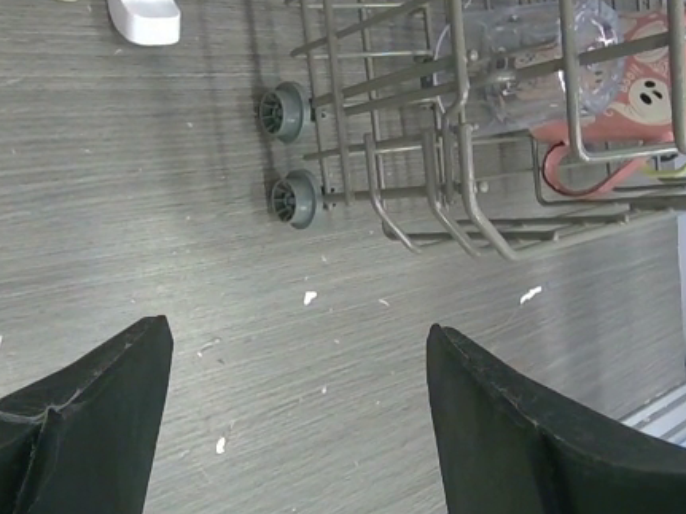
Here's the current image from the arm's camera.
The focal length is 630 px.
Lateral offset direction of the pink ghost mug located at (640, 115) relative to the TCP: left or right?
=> Right.
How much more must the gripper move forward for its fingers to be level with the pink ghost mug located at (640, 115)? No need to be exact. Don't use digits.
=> Twenty-five centimetres.
